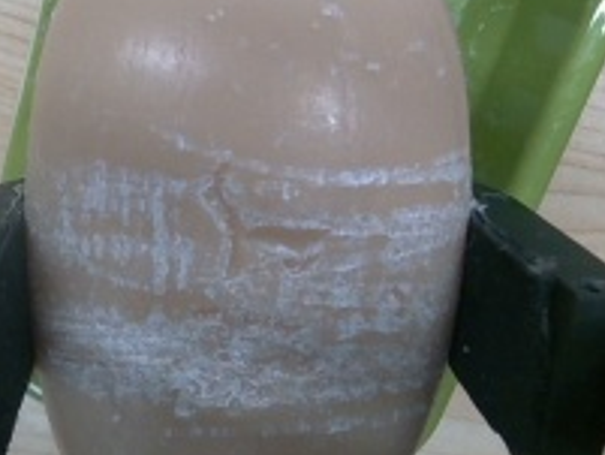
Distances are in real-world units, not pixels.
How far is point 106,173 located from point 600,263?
0.055m

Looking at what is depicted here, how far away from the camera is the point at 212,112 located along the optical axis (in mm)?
65

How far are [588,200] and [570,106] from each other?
0.045 meters

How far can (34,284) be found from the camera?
7.8cm

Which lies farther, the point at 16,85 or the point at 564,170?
the point at 564,170

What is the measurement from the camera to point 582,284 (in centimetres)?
7.5

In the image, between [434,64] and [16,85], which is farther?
[16,85]

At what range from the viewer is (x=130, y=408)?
0.248ft

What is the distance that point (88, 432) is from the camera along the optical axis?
78mm

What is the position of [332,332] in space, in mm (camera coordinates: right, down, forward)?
(3, 12, 76)

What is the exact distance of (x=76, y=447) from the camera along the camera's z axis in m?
0.079

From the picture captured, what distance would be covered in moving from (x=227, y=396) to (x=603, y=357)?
0.133 ft

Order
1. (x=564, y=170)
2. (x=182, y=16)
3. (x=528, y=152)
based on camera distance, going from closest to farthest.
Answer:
(x=182, y=16)
(x=528, y=152)
(x=564, y=170)

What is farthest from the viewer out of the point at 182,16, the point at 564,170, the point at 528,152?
the point at 564,170

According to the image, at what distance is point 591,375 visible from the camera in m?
0.076

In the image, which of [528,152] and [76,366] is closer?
[76,366]

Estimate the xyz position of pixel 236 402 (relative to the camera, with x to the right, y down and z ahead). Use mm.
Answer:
(-8, 20, 76)

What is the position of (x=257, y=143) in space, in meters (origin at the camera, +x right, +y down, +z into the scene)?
(-0.005, -0.008, 0.066)

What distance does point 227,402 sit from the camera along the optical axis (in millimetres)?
76

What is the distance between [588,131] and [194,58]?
0.387ft

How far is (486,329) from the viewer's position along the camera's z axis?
86 mm

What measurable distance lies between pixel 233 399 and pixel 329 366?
0.038 ft

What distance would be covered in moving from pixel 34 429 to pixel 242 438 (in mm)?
110
